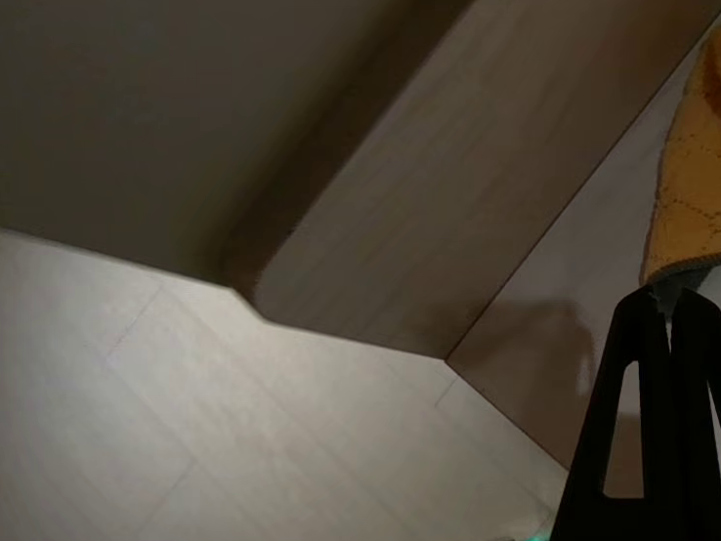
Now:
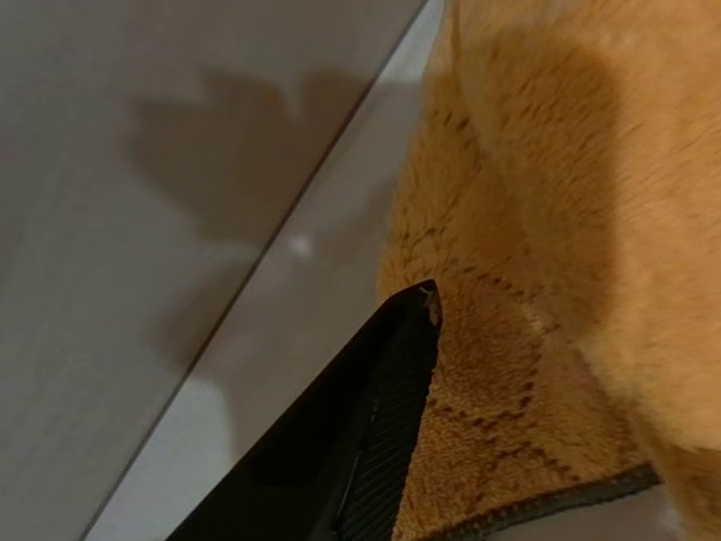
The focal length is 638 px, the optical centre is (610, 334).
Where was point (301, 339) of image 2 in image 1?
[619, 197]
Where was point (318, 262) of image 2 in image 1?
[630, 163]
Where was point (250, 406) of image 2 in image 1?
[592, 225]
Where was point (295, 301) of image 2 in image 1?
[618, 180]
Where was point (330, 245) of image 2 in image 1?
[637, 156]
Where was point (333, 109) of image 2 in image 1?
[646, 99]
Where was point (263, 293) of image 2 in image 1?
[604, 176]
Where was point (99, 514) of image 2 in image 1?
[519, 269]
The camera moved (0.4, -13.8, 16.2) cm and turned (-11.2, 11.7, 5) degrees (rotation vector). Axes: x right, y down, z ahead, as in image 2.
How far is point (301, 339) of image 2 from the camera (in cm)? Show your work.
Match in image 1: (619, 197)
Lens distortion: small
With the camera's turn undone = (619, 197) rotated by (11.2, -11.7, -5) degrees = (464, 60)
Shift in y = 60 − 339 = -279 px
Pixels from centre = 60 − 334 = -274 px
Depth = (focal length × move down − pixels from centre × move ahead) / shift = (638 × (-13.8) − (-274) × 16.2) / (-279) = (-8804.4 − (-4438.8)) / (-279) = -4365.6 / (-279) = 15.6 cm
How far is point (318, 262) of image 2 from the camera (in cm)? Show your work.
Match in image 1: (630, 163)
Lens distortion: small
With the camera's turn undone = (630, 163) rotated by (11.2, -11.7, -5) degrees = (472, 20)
Shift in y = 20 − 262 = -242 px
Pixels from centre = 20 − 334 = -314 px
Depth = (focal length × move down − pixels from centre × move ahead) / shift = (638 × (-13.8) − (-314) × 16.2) / (-242) = (-8804.4 − (-5086.8)) / (-242) = -3717.6 / (-242) = 15.4 cm
